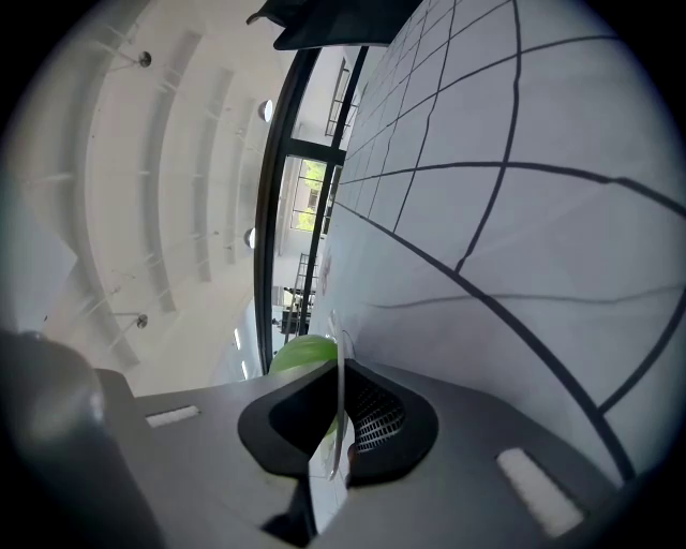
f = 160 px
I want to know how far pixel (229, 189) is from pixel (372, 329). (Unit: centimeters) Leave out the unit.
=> 523.2
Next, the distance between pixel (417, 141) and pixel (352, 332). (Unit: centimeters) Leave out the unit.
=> 20.0
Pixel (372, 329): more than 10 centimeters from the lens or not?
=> yep
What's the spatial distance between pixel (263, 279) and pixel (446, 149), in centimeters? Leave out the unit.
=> 71.4
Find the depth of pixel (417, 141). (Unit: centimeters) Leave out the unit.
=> 9.9
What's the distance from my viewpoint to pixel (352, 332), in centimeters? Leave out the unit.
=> 18.7
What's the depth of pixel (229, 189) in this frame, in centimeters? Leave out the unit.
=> 354.3
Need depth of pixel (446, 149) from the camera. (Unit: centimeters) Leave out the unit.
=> 7.2
